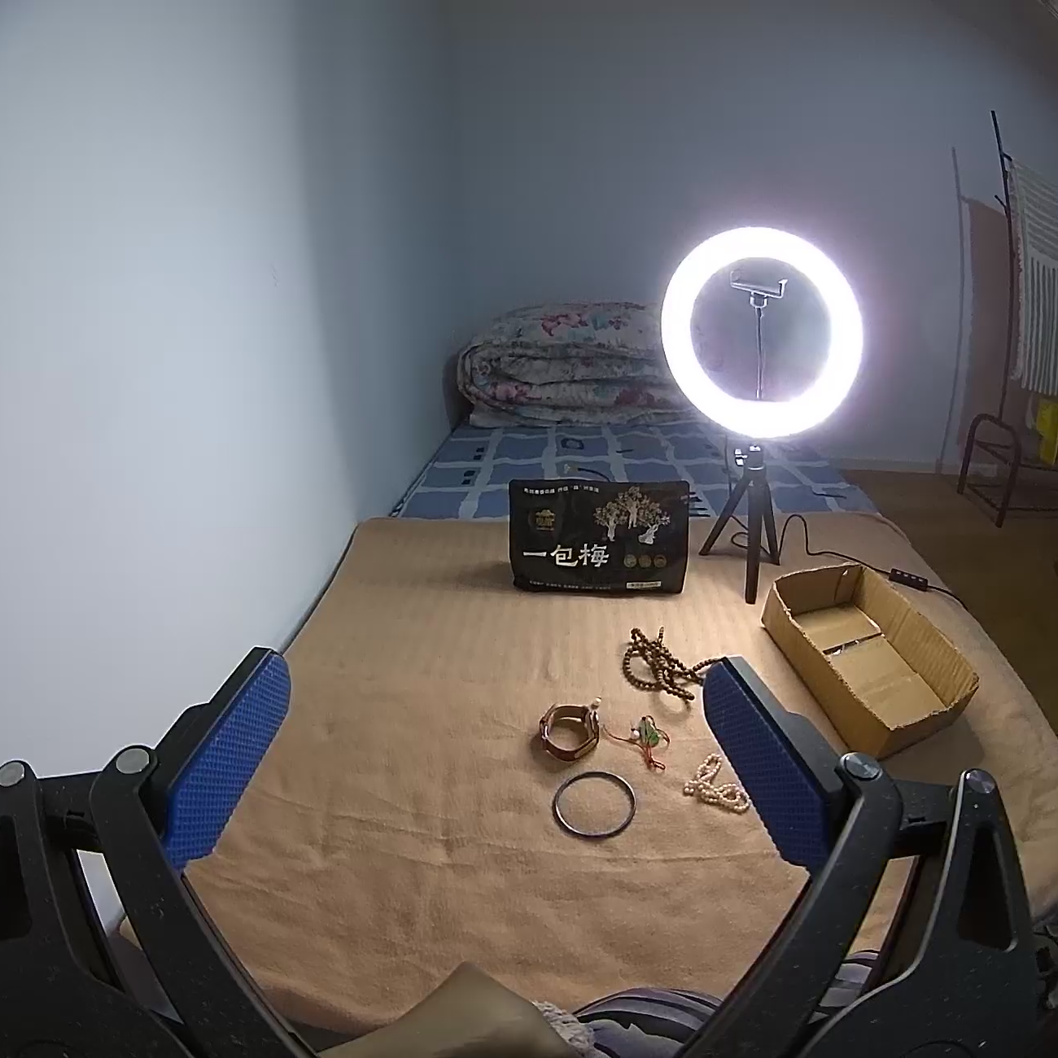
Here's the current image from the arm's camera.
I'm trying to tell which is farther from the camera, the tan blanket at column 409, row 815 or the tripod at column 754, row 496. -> the tripod
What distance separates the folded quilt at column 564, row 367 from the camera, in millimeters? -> 1328 mm
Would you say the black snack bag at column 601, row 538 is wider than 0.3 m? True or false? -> false
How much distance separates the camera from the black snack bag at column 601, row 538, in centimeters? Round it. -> 65 cm
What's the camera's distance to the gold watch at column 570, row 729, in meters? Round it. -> 0.46 m
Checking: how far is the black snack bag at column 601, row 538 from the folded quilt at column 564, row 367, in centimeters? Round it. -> 81 cm
